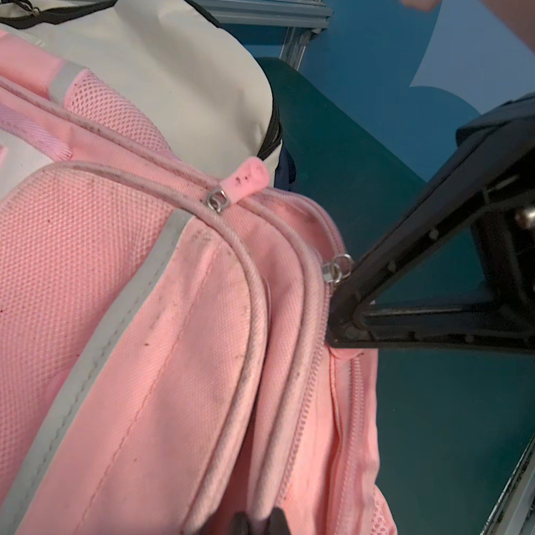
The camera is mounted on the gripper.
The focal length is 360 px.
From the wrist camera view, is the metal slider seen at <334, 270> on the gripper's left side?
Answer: no
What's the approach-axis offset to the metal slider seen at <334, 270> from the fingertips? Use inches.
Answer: 2.2
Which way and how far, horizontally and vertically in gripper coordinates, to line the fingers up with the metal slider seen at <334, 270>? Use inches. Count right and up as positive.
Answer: (1.1, 1.5)
